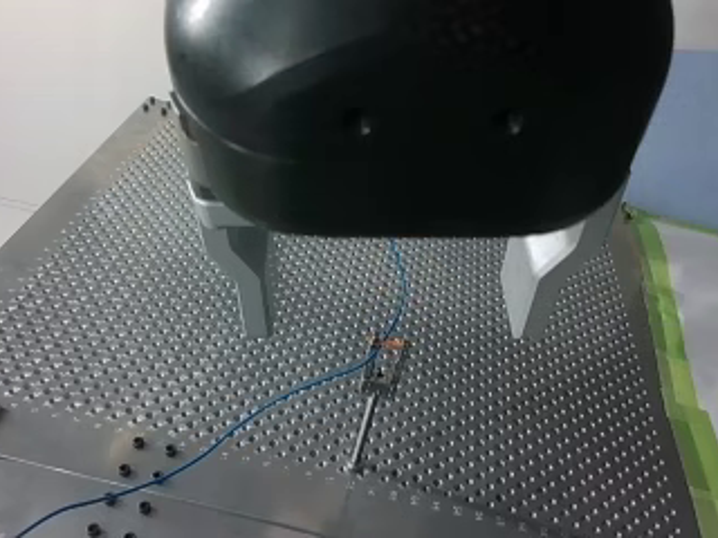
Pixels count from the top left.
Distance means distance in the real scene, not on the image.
If I drew a straight line from the spot at <286, 456> to the spot at <66, 323>, how long would it be? 281 mm
How far away from the viewer does the clip at <384, 366> sit? 623 mm
Tell me the distance from the viewpoint to the spot at <333, 290>. 835 mm
How far from the camera would you say the spot at <286, 456> is? 632 mm
How far does the spot at <692, 164> lie from the point of view of this shot? 1259 mm
Which has the larger distance to the camera, the spot at <485, 249> or the spot at <133, 350>? the spot at <485, 249>
